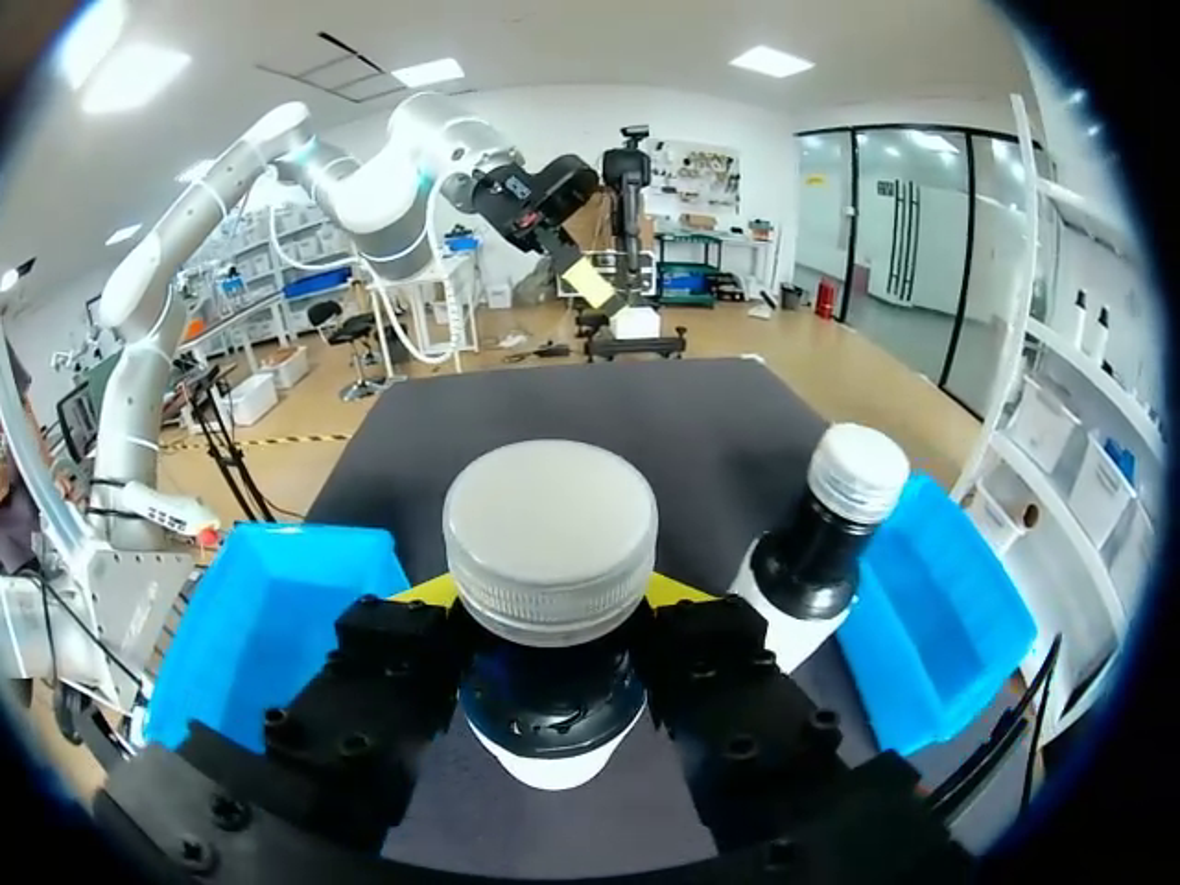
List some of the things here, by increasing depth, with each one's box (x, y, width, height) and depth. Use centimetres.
white storage bin: [216, 372, 62, 54], 204.3 cm
black swivel chair: [306, 301, 79, 101], 208.4 cm
white storage bin: [266, 347, 44, 44], 244.1 cm
blue plastic bin: [284, 267, 68, 32], 324.1 cm
red fire extinguisher: [815, 278, 20, 41], 333.4 cm
white storage bin: [487, 286, 26, 24], 378.5 cm

